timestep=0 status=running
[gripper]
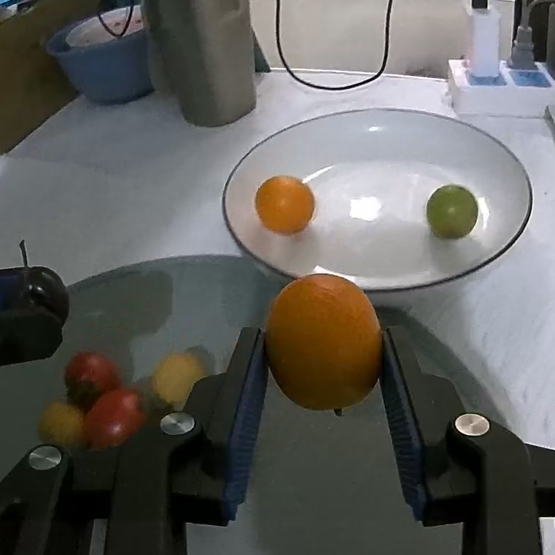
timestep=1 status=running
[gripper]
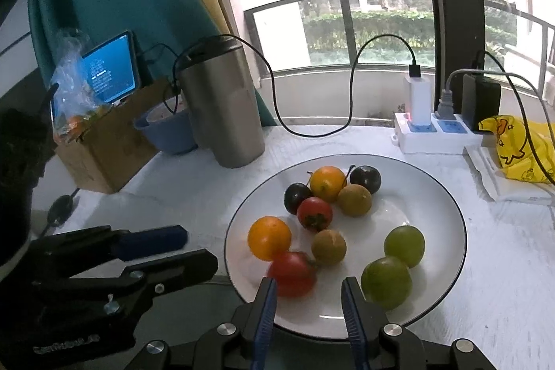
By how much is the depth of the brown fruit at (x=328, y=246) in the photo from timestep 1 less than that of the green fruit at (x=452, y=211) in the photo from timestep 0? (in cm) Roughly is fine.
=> 7 centimetres
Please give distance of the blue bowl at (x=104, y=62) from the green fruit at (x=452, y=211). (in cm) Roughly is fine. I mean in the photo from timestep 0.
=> 36 centimetres
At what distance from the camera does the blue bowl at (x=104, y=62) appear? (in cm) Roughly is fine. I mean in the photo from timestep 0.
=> 39 centimetres
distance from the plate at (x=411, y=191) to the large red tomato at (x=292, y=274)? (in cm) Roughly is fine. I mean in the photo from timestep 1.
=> 13 centimetres
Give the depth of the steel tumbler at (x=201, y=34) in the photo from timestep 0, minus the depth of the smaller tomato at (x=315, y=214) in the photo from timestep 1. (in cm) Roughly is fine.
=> 15 centimetres
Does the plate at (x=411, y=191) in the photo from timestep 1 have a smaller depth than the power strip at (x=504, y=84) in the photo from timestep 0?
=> yes
